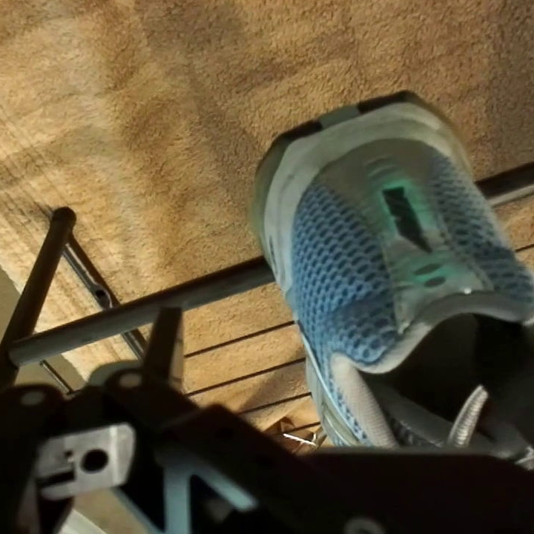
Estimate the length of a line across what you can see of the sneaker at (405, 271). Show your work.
Physical size ≈ 7.1 cm
Edge pixels: (292, 311), (505, 236)
Size in pixels = sqrt((505 - 292)^2 + (311 - 236)^2) = 226 px
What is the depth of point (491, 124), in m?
0.371
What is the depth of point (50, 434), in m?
0.098
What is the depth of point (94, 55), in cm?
33.1
